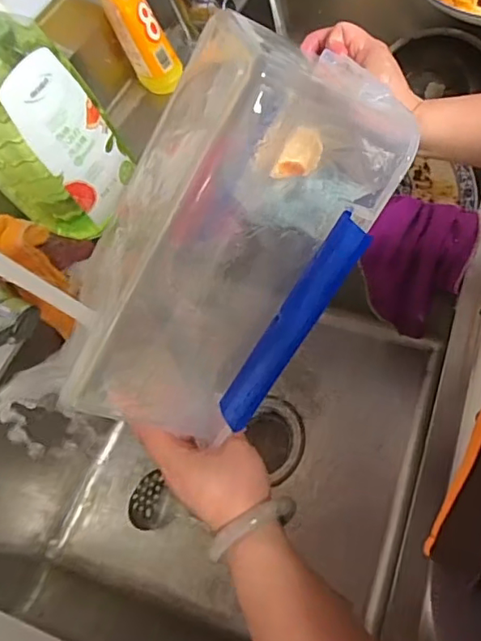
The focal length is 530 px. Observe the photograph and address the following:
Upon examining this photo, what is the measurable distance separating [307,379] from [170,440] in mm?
337

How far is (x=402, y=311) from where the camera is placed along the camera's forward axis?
0.585m

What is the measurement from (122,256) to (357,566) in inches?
19.04

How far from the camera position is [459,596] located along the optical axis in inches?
8.81

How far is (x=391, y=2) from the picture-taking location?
0.729m

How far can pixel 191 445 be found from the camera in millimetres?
448

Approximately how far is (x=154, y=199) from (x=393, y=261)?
0.265 metres

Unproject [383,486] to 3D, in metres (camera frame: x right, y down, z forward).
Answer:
(0.192, 0.198, 0.692)

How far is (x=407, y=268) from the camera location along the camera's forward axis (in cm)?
52.3

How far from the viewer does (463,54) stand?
739 mm

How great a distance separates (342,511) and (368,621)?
4.44 inches

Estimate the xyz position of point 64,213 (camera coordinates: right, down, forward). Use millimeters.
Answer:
(-168, -119, 571)

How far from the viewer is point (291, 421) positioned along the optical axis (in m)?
0.736

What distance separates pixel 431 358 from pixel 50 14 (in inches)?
25.83

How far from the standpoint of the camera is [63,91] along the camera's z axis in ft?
1.622

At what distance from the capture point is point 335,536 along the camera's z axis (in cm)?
67.8

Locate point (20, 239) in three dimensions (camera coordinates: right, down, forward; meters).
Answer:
(-0.211, -0.094, 0.586)
